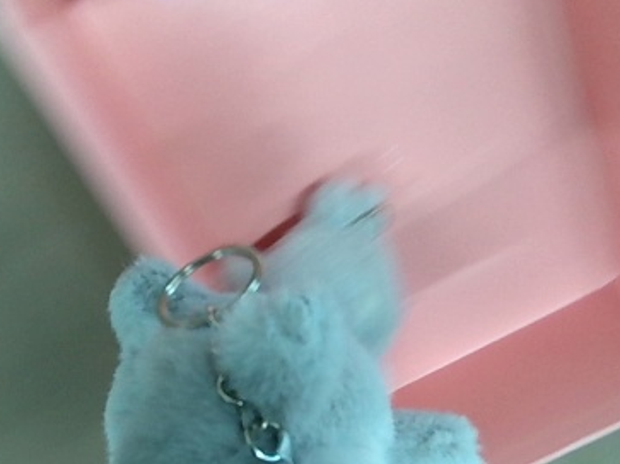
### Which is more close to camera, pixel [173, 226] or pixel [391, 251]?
Pixel [173, 226]

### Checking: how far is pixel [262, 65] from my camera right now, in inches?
13.5 inches

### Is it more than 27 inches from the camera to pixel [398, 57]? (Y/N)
N

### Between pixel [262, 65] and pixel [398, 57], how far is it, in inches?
2.8 inches

